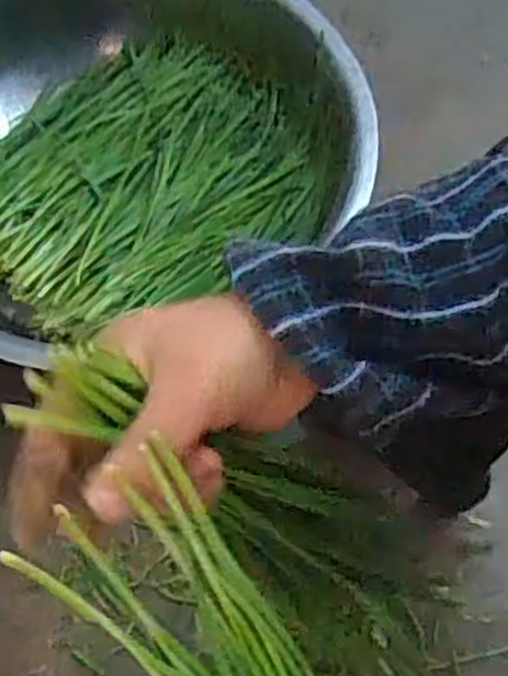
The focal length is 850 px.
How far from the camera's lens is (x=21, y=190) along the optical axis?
874 millimetres

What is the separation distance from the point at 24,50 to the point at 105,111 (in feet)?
0.39

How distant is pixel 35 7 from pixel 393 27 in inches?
16.93

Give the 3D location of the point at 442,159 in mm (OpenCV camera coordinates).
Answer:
(227, -216, 1059)

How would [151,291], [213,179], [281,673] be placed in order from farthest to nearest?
[213,179]
[151,291]
[281,673]

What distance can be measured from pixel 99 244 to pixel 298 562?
35.6 cm

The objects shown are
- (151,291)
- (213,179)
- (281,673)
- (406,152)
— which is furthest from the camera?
(406,152)

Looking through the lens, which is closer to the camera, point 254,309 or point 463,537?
point 254,309

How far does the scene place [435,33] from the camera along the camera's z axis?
1073mm

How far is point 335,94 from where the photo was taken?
3.043 feet

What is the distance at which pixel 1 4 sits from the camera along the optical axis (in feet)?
2.98

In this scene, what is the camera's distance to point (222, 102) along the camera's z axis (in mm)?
937

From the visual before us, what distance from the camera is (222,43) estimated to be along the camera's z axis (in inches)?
38.50

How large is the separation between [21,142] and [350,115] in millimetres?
355

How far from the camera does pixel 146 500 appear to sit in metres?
0.29

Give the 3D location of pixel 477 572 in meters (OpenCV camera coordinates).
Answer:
(0.211, 0.222, 0.807)

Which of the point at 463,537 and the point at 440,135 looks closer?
the point at 463,537

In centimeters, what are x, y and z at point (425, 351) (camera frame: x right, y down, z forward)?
(6.7, 0.5, 34.1)

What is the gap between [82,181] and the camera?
0.87m

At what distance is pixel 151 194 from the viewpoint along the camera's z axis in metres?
0.86

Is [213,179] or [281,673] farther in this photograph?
[213,179]

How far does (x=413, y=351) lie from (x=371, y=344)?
1.7cm

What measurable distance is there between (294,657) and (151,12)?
81.9cm
